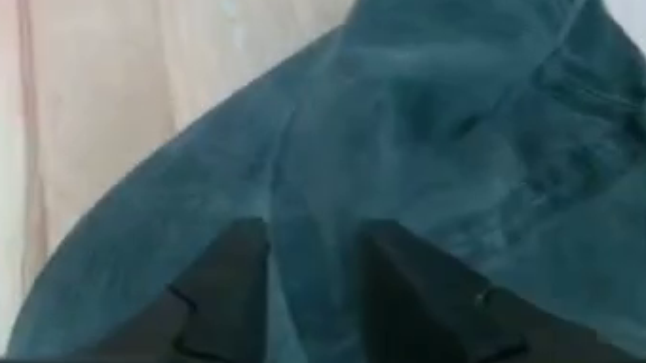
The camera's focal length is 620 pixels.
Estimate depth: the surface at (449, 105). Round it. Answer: It's roughly 15 cm from the lens.
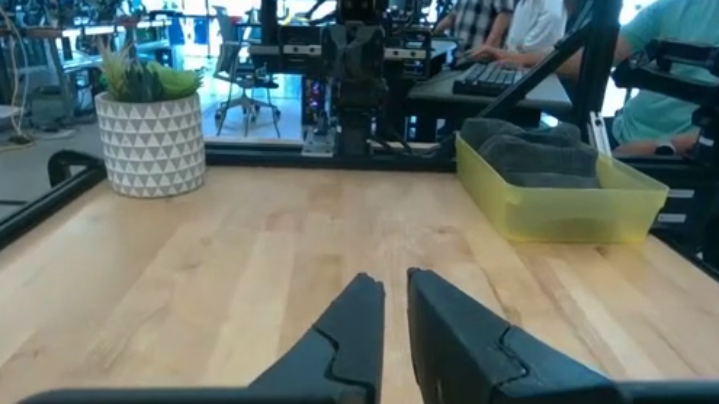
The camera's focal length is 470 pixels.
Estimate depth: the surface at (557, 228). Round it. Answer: It's roughly 53 cm from the lens.
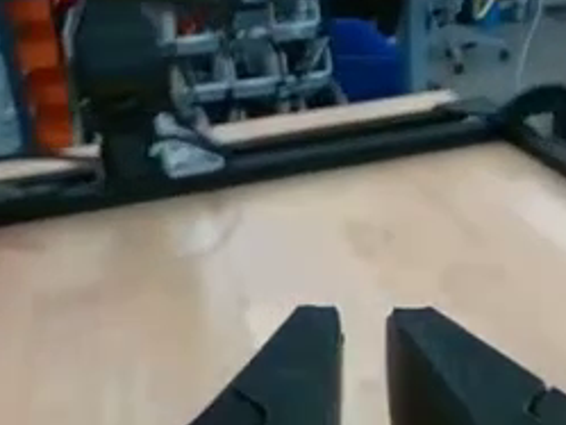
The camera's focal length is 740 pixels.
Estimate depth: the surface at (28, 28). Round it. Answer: It's roughly 251 cm from the lens.
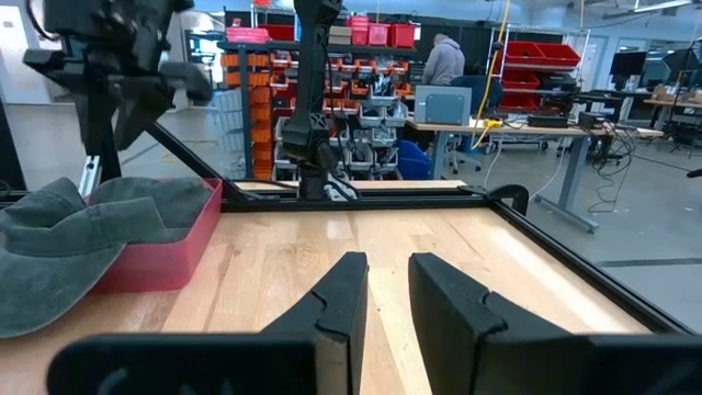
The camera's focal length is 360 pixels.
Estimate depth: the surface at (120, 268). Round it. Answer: It's roughly 41 cm from the lens.
